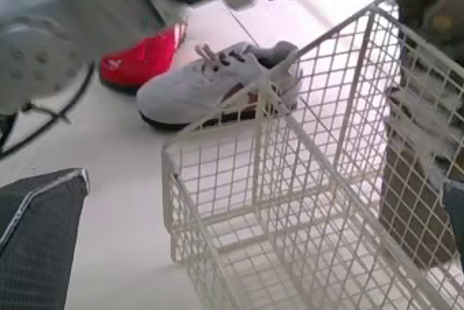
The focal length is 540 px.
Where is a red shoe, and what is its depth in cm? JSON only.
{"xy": [127, 70], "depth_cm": 52.9}
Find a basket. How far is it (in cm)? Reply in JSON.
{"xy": [311, 238], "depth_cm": 41.6}
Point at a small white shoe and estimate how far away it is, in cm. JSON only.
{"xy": [184, 94], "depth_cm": 49.5}
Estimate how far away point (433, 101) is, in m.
0.285
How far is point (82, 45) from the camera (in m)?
0.253
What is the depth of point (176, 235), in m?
0.372
